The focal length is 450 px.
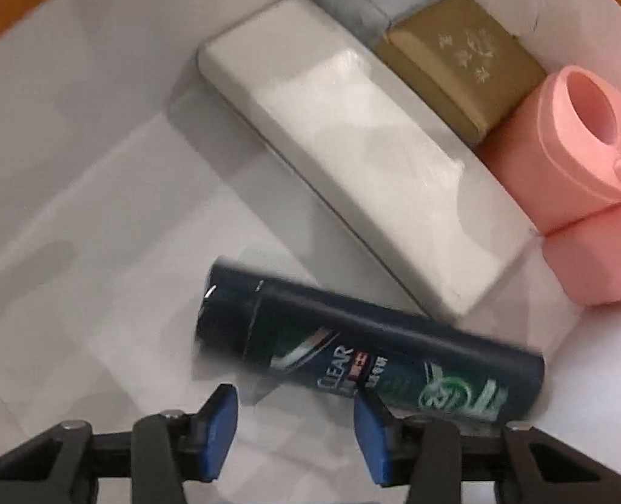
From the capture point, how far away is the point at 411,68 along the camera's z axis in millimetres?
171

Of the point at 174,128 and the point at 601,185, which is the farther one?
the point at 174,128

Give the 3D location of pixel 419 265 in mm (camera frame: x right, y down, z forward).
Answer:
(39, 5, 161)

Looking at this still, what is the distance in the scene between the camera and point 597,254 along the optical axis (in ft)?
0.54

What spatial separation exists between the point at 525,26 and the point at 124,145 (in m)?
0.18

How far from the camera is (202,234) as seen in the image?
0.18 m

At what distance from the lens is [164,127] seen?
18.8 cm

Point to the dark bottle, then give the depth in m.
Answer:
(366, 347), 0.150 m

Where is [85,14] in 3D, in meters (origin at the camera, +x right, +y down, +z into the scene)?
(-0.066, -0.072, 0.110)

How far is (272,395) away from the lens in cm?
17.2

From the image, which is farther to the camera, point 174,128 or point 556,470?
point 174,128

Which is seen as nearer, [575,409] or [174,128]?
[575,409]

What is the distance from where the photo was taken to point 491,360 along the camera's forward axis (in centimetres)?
15.1

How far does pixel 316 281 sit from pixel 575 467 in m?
0.13

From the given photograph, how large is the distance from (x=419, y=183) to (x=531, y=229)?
51mm

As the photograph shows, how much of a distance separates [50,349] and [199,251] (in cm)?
7.7

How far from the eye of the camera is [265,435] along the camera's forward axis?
169 mm

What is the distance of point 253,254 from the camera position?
18.3 cm
